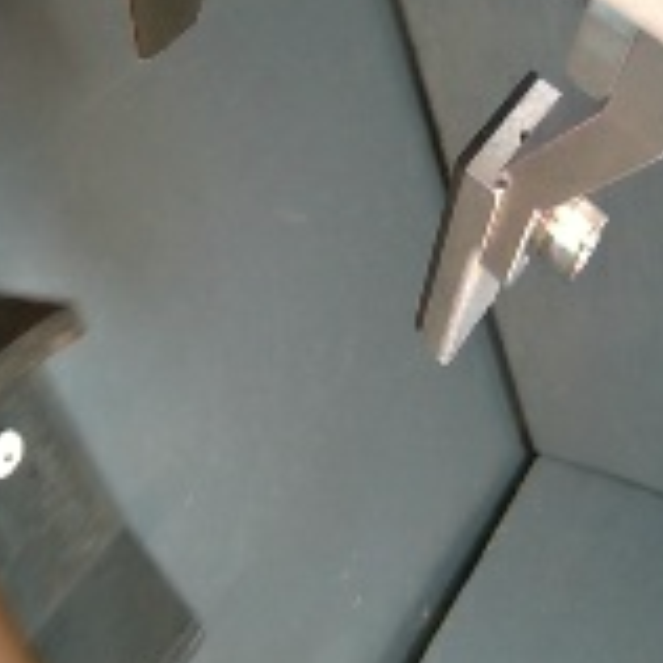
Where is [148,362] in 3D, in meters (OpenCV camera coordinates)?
(-0.069, 0.009, 0.241)

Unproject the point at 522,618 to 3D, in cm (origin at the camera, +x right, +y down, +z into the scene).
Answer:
(9.7, 11.1, 35.5)

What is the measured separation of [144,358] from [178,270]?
1.12 inches

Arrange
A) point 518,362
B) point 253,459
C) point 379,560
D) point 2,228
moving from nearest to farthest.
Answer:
point 2,228 < point 253,459 < point 379,560 < point 518,362

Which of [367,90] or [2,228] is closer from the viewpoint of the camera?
[2,228]

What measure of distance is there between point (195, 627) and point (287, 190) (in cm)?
13.7

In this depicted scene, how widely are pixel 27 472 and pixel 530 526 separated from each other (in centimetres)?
27.3

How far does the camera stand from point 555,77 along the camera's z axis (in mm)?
318

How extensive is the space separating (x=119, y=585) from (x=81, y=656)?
0.020 meters

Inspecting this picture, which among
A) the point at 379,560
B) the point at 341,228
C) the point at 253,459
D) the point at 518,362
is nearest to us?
the point at 253,459

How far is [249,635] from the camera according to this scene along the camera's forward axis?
27.8 cm

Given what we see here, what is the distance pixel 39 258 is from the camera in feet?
0.696

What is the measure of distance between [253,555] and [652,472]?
243 millimetres

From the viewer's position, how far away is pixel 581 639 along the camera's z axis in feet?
1.173

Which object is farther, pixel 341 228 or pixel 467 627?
pixel 467 627

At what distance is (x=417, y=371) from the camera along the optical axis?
13.37 inches

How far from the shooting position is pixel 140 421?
24.0cm

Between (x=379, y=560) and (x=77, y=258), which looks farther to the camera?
(x=379, y=560)

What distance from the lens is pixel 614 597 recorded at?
370 millimetres

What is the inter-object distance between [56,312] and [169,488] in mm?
112

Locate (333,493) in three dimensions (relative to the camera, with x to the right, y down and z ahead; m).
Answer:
(0.000, 0.055, 0.306)

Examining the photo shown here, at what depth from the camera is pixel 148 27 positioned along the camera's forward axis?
0.139m

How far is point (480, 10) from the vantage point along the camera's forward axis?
31.0 centimetres
